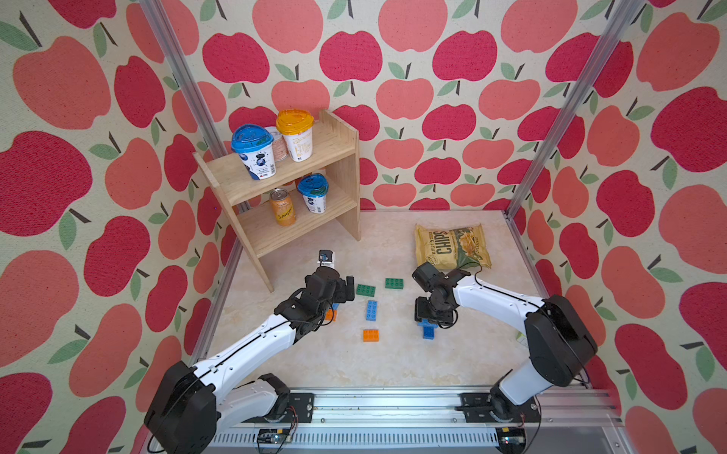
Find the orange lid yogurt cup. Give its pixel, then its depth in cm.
(300, 150), 72.9 cm
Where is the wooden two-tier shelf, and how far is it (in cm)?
(337, 146), 80.7 cm
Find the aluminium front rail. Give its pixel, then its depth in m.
(407, 418), 0.749 m
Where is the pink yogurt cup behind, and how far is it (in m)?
(280, 151), 0.748 m
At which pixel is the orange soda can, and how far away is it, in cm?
(285, 214), 84.8 cm
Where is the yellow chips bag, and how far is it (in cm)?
(448, 249), 100.8 cm
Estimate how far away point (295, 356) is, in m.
0.85
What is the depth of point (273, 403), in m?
0.64
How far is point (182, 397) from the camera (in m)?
0.41
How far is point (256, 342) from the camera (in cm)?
50.4
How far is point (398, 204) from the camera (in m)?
1.26
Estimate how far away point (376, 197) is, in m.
1.22
